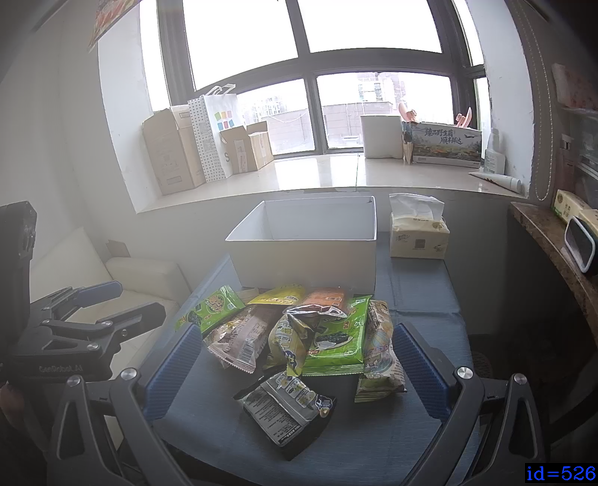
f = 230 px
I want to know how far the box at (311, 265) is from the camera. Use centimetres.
About 41.9 cm.

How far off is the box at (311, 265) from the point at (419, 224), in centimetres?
About 25.9 cm.

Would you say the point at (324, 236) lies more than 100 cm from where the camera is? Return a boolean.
False

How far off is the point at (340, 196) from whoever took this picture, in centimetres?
About 58.3 cm.

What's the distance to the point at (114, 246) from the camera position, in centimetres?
About 105.1 cm.

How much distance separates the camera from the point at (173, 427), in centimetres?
About 24.1 cm.

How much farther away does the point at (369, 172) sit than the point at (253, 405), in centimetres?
About 40.1 cm.

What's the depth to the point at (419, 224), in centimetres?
About 44.8 cm.

